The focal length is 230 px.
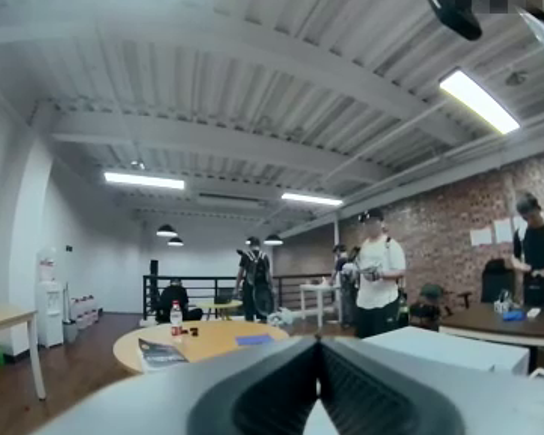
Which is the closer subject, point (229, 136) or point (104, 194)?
point (229, 136)

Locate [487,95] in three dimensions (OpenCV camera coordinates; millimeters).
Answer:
(1467, -899, 1062)

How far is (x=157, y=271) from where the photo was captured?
175.98 inches

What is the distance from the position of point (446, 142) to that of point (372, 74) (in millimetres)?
1299

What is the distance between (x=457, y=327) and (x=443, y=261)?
2136 mm

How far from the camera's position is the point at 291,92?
7.033 feet

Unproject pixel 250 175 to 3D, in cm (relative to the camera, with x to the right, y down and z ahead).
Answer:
(-39.3, -77.5, 419.3)

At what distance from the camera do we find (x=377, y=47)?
4.861 ft

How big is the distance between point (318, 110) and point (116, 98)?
85.49 inches

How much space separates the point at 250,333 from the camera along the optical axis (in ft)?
4.297

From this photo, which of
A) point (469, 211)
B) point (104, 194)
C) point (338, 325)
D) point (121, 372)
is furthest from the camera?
point (104, 194)

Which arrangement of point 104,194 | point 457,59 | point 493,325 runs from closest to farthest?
point 493,325 → point 457,59 → point 104,194

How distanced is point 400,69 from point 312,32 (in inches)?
34.15

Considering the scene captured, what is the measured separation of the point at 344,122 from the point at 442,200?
1849 millimetres

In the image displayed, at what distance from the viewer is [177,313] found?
3.771 ft

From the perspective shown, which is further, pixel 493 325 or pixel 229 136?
pixel 229 136

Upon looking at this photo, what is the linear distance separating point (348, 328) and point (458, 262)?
200.9 centimetres

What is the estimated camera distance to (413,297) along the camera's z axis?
9.904ft

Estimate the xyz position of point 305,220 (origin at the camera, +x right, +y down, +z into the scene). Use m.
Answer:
(0.715, 0.061, 4.909)

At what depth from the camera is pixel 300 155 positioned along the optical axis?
3021 millimetres

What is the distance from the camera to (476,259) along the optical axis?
2.147 meters

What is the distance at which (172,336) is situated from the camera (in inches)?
44.99

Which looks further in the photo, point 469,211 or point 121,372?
point 469,211
